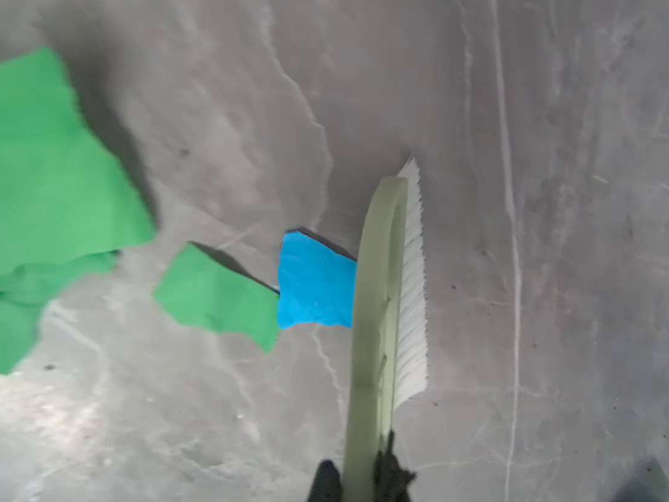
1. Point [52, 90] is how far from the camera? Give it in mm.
It's about 110 millimetres away.
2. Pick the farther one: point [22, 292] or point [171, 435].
Looks like point [171, 435].
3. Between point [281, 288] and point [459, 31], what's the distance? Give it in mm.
About 123 millimetres.
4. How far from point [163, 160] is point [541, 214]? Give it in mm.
182 millimetres
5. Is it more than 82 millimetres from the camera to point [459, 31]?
yep
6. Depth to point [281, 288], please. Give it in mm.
165 millimetres, roughly.
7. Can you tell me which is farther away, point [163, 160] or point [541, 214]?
I think point [541, 214].
